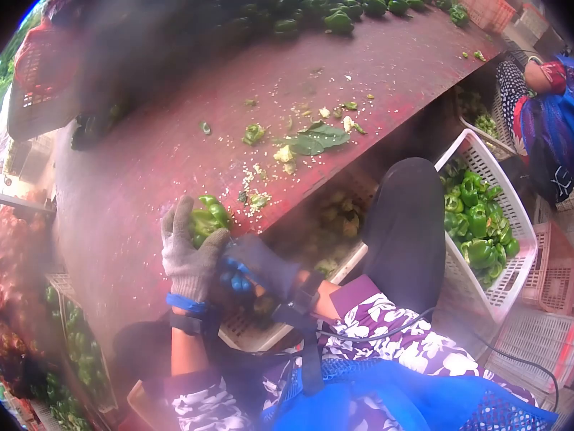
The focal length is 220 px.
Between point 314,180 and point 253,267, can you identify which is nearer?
point 253,267

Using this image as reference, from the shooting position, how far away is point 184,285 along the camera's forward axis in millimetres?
294

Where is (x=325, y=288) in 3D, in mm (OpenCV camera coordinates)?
(53, 99, 289)

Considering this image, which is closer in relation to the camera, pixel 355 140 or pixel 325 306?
pixel 325 306

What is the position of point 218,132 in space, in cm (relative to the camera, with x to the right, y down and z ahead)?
(-15.1, -18.4, 44.9)

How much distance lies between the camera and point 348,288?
0.285 metres

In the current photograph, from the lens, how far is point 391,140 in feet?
2.616

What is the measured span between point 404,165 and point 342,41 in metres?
0.462

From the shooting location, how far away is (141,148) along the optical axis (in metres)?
0.477

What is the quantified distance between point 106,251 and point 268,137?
50.1cm

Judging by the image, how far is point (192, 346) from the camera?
0.889 feet

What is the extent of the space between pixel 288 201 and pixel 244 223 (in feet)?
0.299

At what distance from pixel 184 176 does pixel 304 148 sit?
26.1 cm

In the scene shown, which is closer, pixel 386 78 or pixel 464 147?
pixel 386 78

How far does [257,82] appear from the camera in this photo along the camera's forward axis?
46.5cm

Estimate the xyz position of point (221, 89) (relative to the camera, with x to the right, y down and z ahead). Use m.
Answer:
(-0.165, -0.322, 0.480)

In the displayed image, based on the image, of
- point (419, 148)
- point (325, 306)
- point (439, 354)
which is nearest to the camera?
point (439, 354)

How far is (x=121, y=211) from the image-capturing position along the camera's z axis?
0.448m

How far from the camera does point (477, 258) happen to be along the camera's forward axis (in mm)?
440

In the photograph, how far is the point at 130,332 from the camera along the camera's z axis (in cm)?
30.1

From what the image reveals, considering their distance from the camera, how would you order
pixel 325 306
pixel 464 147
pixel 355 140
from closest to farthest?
pixel 325 306, pixel 355 140, pixel 464 147

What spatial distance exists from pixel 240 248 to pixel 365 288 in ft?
0.640

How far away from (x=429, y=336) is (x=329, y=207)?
44.3cm
